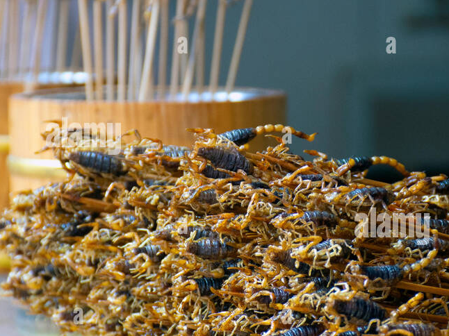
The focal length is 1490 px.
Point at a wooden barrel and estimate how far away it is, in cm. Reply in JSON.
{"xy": [127, 119], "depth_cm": 89.8}
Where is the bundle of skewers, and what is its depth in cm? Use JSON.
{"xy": [356, 282], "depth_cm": 66.7}
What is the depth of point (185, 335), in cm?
73.1
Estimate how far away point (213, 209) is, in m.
0.736
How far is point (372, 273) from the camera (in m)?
0.671
